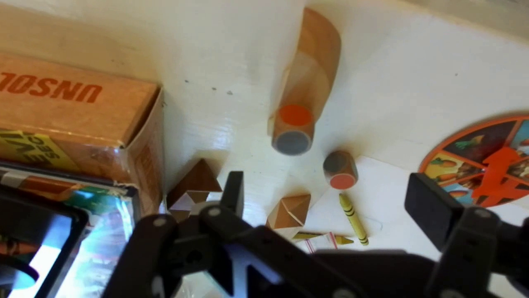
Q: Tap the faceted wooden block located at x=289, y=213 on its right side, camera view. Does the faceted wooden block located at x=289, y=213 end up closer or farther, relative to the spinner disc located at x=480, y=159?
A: farther
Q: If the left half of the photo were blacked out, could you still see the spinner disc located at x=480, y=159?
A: yes
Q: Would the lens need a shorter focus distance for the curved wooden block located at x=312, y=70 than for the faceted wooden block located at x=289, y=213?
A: yes
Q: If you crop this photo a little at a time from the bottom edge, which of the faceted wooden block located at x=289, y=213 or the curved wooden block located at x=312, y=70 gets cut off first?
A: the faceted wooden block
